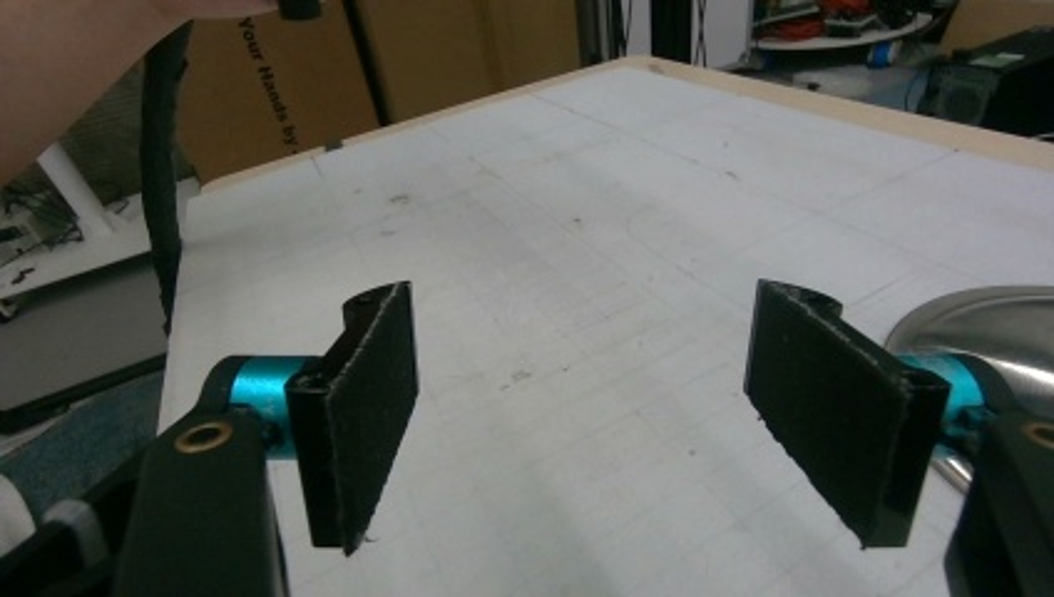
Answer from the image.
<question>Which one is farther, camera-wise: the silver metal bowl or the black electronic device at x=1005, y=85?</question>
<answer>My answer is the black electronic device.</answer>
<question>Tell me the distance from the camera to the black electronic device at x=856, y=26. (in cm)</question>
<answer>It's about 258.9 cm away.</answer>
